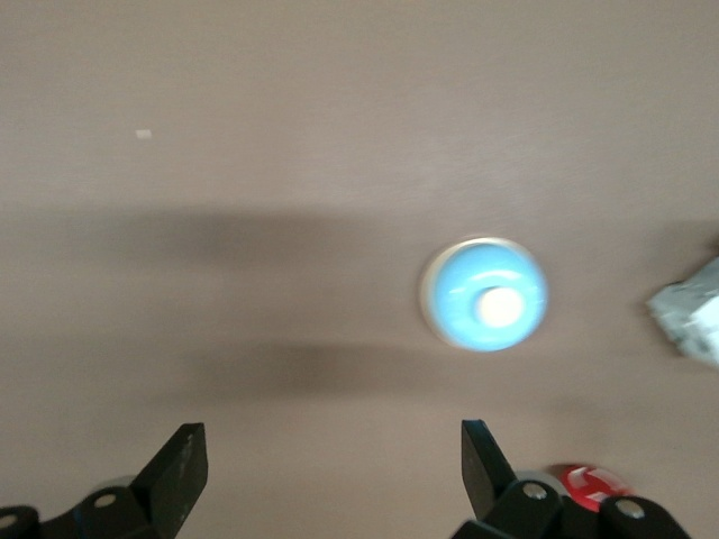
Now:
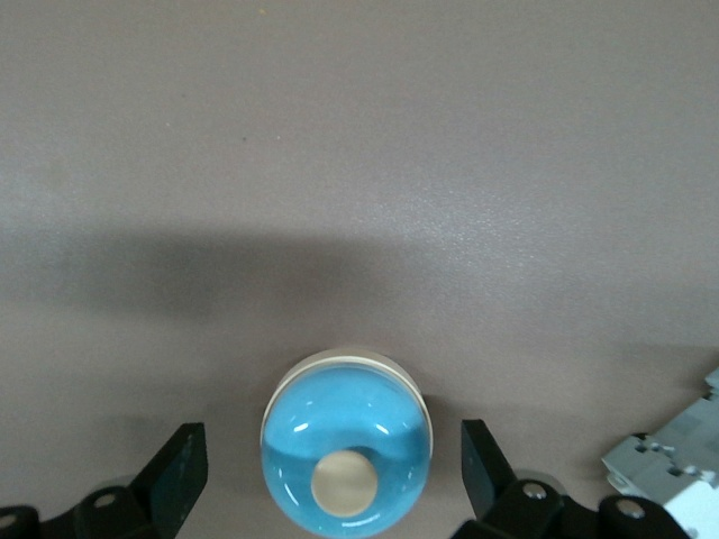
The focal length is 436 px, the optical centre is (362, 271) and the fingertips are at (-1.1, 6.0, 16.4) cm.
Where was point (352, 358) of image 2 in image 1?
[477, 240]
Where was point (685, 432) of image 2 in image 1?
[710, 275]
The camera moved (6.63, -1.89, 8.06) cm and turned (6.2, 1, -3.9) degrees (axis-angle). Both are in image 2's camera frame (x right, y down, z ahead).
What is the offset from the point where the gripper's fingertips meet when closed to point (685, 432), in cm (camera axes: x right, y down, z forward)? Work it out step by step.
Match in image 1: (710, 275)
Lens distortion: small
Without the rotation = (710, 275) rotated by (-6.2, -1, 3.9) degrees = (698, 345)
Shift in y = 345 − 432 = -87 px
Pixels from centre = 345 − 271 = 74 px
Depth = (focal length × move down − pixels from centre × move ahead) / shift = (436 × (-1.89) − 74 × 8.06) / (-87) = (-824.04 − 596.44) / (-87) = -1420.48 / (-87) = 16.3 cm
Right of the camera ≈ 12.3 cm
Down from the camera ≈ 6.1 cm
Offset = (right, down, depth) − fingertips = (12.3, 6.1, 16.3) − (-1.1, 6.0, 16.4) = (13.4, 0.1, -0.1) cm
Between the fingers? no
